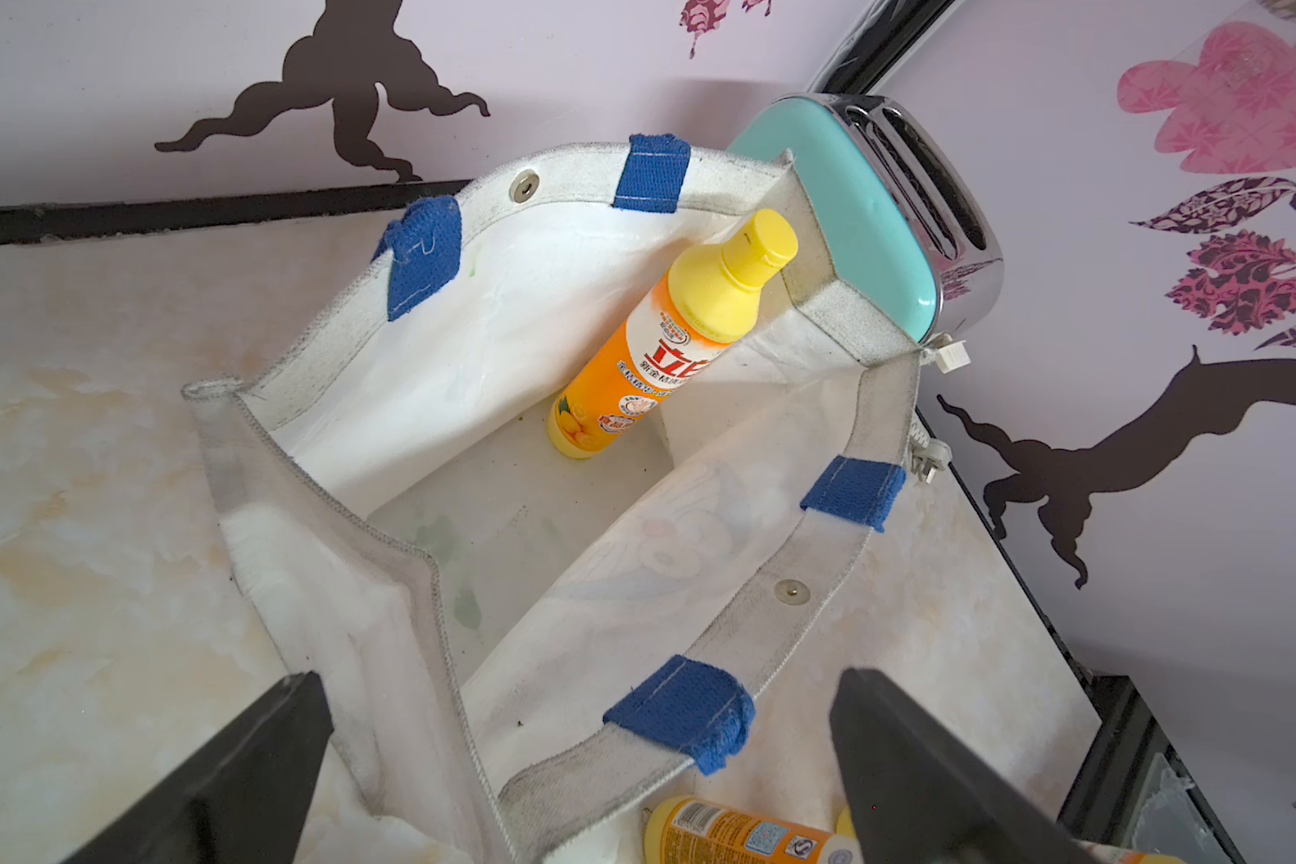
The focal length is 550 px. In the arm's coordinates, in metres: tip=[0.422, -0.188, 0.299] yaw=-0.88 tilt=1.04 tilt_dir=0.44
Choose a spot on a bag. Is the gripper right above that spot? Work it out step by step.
Bag: at (648, 567)
Where the gripper would land: (380, 725)
Offset right in the image ≈ 0.093 m
Offset up in the image ≈ 0.059 m
Image right, in the arm's axes = (cos(yaw), sin(yaw)) = (cos(-0.88), sin(-0.88)) = (0.637, -0.771)
Image up, in the arm's axes = (-sin(yaw), cos(yaw)) = (0.771, 0.637)
Move = offset right × image right + offset up × image up = 0.093 × (0.637, -0.771) + 0.059 × (0.771, 0.637) = (0.105, -0.034) m
New position = tip + move = (0.422, -0.188) + (0.105, -0.034) = (0.527, -0.222) m
Length of the move = √(0.105² + (-0.034)²) = 0.110 m
Lined up (within 0.02 m)? 0.110 ≥ 0.02, so no
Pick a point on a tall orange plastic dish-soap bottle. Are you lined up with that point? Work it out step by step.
Tall orange plastic dish-soap bottle: at (698, 311)
Where the gripper would land: (380, 725)
Offset right in the image ≈ 0.108 m
Offset up in the image ≈ 0.176 m
Image right, in the arm's axes = (cos(yaw), sin(yaw)) = (cos(-0.88), sin(-0.88)) = (0.637, -0.771)
Image up, in the arm's axes = (-sin(yaw), cos(yaw)) = (0.771, 0.637)
Move = offset right × image right + offset up × image up = 0.108 × (0.637, -0.771) + 0.176 × (0.771, 0.637) = (0.204, 0.029) m
New position = tip + move = (0.422, -0.188) + (0.204, 0.029) = (0.626, -0.159) m
Length of the move = √(0.204² + 0.029²) = 0.206 m
Lined up (within 0.02 m)? 0.206 ≥ 0.02, so no
